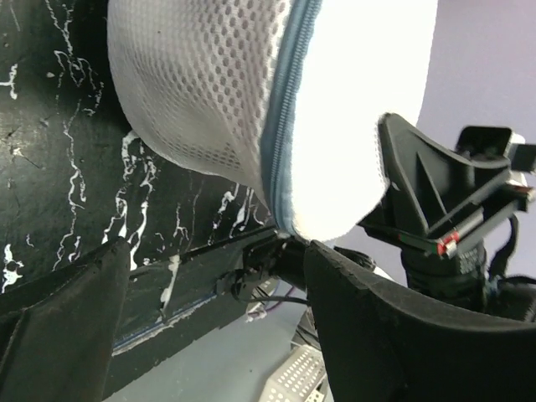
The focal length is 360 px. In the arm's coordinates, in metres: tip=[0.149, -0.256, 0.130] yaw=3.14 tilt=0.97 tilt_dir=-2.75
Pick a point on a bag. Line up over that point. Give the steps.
Bag: pixel (260, 81)
Spot straight below the gripper: (58, 172)
Error right in the image ≈ 0.024 m
Error up in the image ≈ 0.063 m
Image right, in the arm's axes = (cos(yaw), sin(yaw)) = (cos(3.14), sin(3.14)) = (-1.000, 0.002)
Image up, in the arm's axes = (-sin(yaw), cos(yaw)) = (-0.002, -1.000)
Move = error right × image right + error up × image up = 0.024 × (-1.000, 0.002) + 0.063 × (-0.002, -1.000) = (-0.024, -0.063) m
New position = tip + move = (0.149, -0.256) + (-0.024, -0.063) = (0.125, -0.319) m
Length of the move = √((-0.024)² + (-0.063)²) = 0.067 m
Lined up already (within 0.02 m)? 0.067 ≥ 0.02, so no
